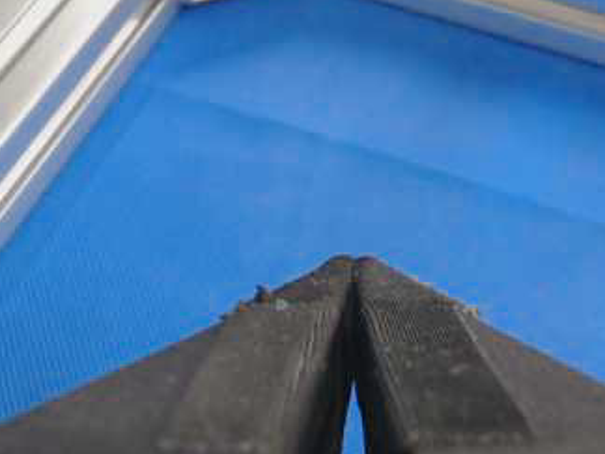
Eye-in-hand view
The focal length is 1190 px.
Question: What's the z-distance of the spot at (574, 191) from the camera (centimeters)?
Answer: Around 28.5 cm

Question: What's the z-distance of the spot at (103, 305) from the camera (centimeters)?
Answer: Around 25.9 cm

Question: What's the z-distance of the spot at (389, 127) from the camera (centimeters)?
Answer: Around 29.8 cm

